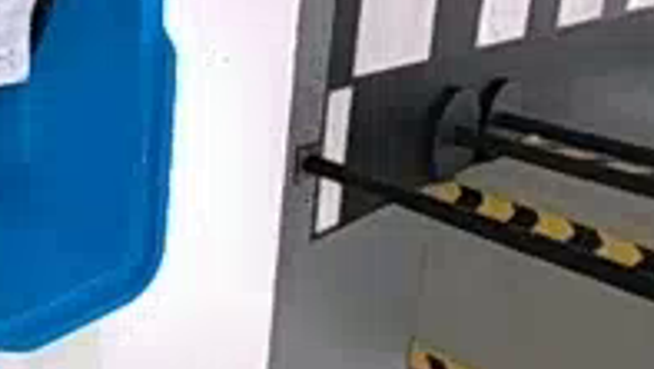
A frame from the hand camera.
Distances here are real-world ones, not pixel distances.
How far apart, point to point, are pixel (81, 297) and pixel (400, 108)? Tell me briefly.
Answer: About 6 feet apart.
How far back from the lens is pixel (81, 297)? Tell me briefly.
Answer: 1 foot from the camera.
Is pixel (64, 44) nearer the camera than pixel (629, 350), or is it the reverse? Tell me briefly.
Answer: Should be pixel (64, 44).
